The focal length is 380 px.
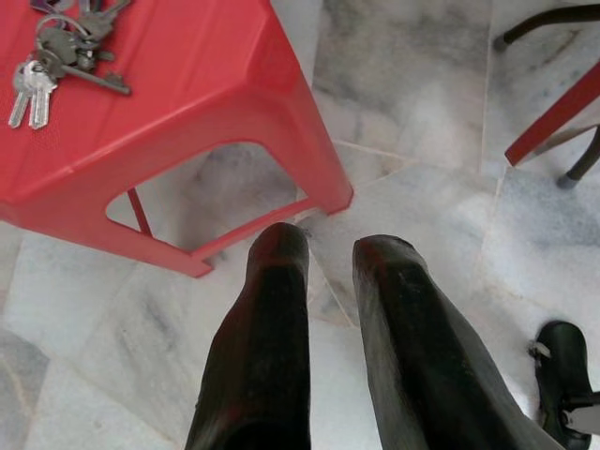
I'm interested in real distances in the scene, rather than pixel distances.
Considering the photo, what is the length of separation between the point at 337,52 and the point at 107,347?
694mm

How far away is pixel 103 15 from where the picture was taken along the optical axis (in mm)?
251

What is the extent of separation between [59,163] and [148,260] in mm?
238

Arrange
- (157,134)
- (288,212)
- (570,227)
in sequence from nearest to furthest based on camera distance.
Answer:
(157,134) → (288,212) → (570,227)

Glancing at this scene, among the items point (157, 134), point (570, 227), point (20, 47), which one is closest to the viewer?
point (157, 134)

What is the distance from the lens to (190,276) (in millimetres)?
652

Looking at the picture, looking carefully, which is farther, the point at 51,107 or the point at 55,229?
the point at 55,229

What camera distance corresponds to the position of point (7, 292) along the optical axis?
74.5cm

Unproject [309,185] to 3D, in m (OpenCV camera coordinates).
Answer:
(0.008, -0.047, 0.459)

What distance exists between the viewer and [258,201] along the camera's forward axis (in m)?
0.692

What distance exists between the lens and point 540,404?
0.593 m

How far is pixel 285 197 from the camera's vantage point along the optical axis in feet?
2.250

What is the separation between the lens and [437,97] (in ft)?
2.203

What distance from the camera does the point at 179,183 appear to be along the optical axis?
0.713 m

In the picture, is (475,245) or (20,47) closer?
(20,47)

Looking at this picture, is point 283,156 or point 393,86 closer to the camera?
point 283,156

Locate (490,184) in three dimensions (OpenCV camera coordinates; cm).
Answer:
(31.7, -6.8, 64.3)

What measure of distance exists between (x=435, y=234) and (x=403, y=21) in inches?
15.59

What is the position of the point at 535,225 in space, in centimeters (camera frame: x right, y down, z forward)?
(38.3, 0.2, 62.6)

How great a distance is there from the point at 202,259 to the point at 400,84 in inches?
18.05

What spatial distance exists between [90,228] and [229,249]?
1.213 ft

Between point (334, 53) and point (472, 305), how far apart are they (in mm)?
507

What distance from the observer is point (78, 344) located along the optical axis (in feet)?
2.343
